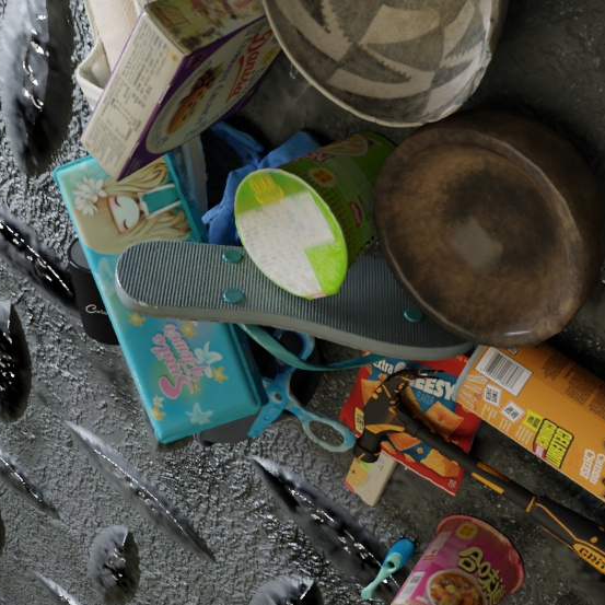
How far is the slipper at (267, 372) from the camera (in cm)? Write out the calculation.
Edges: (293, 332), (239, 441)
Real size across the line of sight ≈ 10.8 cm
Size in pixels = sqrt((293 - 239)^2 + (441 - 332)^2) = 122 px
Focal length ≈ 1000 px
Depth = focal length * real size / size in pixels = 1000 * 10.8 / 122 = 88.5 cm
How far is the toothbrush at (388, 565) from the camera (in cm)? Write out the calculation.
Edges: (411, 538), (365, 600)
Real size across the line of sight ≈ 8.1 cm
Size in pixels = sqrt((411 - 365)^2 + (600 - 538)^2) = 77 px
Depth = focal length * real size / size in pixels = 1000 * 8.1 / 77 = 105.2 cm
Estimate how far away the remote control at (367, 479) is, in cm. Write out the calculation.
Edges: (385, 452), (360, 498)
Real size across the line of sight ≈ 5.0 cm
Size in pixels = sqrt((385 - 360)^2 + (498 - 452)^2) = 52 px
Depth = focal length * real size / size in pixels = 1000 * 5.0 / 52 = 96.2 cm
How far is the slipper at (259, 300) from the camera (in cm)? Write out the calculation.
Edges: (116, 284), (473, 345)
Real size across the line of sight ≈ 27.3 cm
Size in pixels = sqrt((473 - 116)^2 + (345 - 284)^2) = 362 px
Depth = focal length * real size / size in pixels = 1000 * 27.3 / 362 = 75.4 cm
